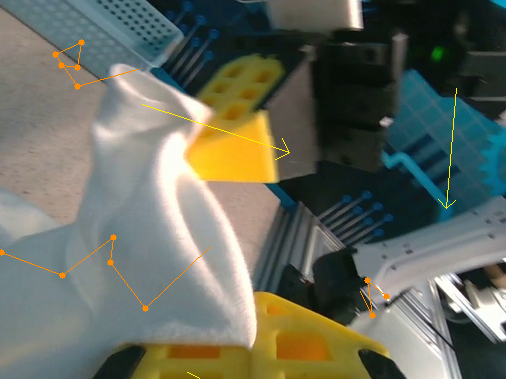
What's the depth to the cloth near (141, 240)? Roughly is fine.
87 mm.
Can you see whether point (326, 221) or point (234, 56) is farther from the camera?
Point (326, 221).
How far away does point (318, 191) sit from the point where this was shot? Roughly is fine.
759 mm.
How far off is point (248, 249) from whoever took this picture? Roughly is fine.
557 mm.
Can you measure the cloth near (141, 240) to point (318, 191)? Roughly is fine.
695 mm.
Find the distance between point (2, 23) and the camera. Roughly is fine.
472 mm.
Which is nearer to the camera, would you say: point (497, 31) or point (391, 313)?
Point (497, 31).
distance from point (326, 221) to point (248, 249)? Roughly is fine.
287 mm.
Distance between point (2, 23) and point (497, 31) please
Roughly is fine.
590 mm.
